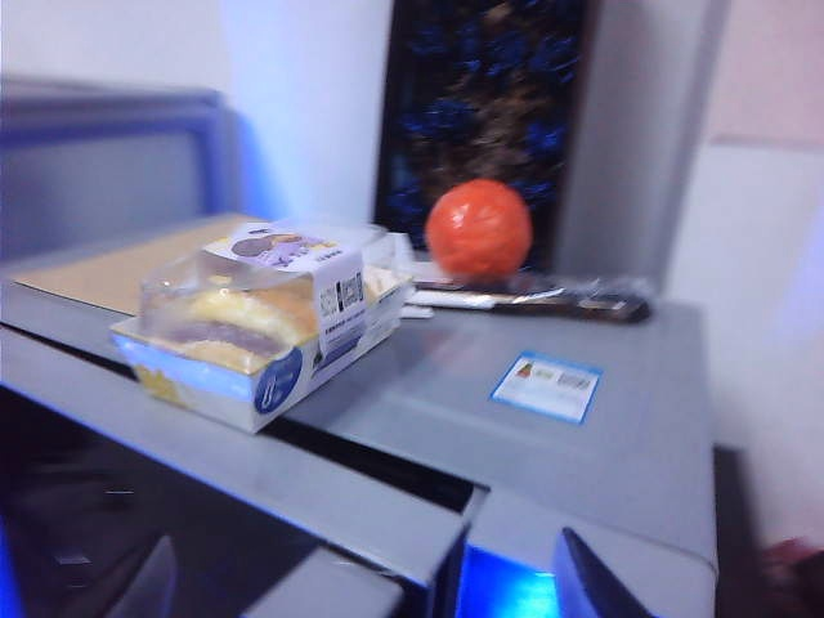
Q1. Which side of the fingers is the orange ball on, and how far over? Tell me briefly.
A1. Just about 1.7 in to the right.

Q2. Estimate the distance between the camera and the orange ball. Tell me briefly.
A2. Maybe 15.8 in.

